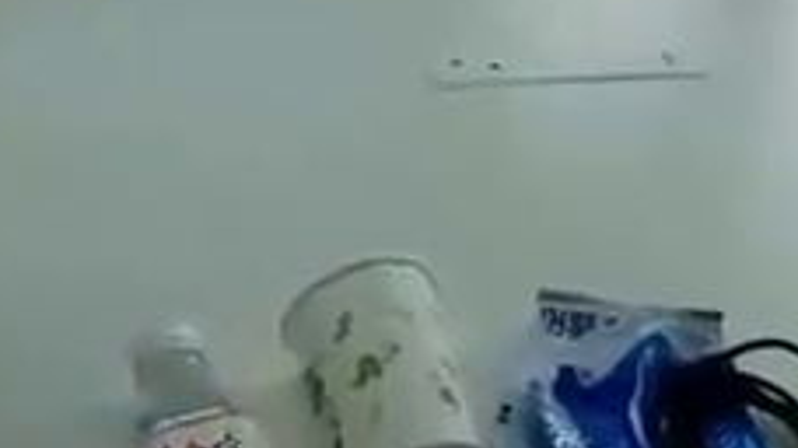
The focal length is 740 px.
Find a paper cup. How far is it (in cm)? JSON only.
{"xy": [365, 337], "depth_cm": 27.0}
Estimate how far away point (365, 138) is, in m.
0.508
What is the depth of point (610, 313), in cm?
35.5
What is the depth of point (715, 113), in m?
0.615
